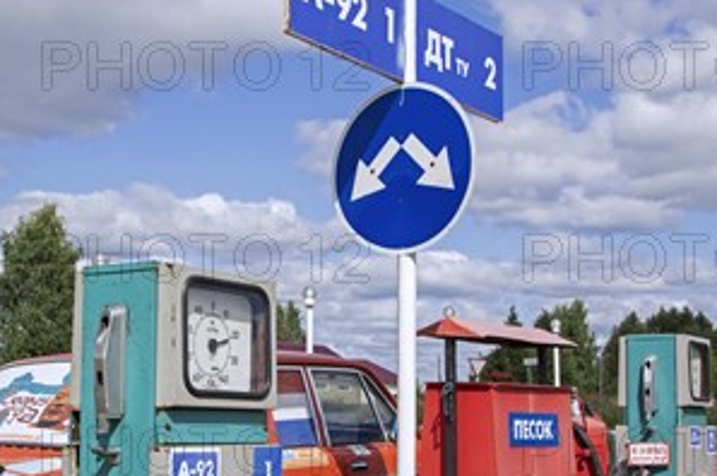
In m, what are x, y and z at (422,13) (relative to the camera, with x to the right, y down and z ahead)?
(0.35, -1.26, 7.10)

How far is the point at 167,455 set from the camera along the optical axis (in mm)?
4542

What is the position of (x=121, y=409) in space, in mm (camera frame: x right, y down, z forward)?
(-897, 650, 4596)

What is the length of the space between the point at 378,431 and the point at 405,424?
152cm

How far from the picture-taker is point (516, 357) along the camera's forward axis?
1105cm

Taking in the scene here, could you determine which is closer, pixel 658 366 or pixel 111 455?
pixel 111 455

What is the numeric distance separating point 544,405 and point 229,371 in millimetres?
2960

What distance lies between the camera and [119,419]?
4620 millimetres

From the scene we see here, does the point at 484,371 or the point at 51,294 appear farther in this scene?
the point at 51,294

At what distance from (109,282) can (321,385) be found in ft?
9.49

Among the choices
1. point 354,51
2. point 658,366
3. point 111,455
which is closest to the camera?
point 111,455

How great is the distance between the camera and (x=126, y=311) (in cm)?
467

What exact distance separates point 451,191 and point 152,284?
6.83 ft

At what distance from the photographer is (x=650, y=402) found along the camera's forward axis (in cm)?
945

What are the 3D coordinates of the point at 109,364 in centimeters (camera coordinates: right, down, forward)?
(-95, 48, 463)

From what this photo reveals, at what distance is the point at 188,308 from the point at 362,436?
125 inches

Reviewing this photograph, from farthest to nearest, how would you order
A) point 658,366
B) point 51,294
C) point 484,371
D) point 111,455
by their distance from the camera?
point 51,294
point 658,366
point 484,371
point 111,455

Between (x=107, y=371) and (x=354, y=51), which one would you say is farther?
(x=354, y=51)

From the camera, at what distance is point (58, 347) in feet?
175

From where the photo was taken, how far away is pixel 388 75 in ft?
22.2

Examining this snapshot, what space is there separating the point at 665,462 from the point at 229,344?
16.7ft

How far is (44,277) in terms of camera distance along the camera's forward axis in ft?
183

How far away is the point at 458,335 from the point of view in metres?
6.67
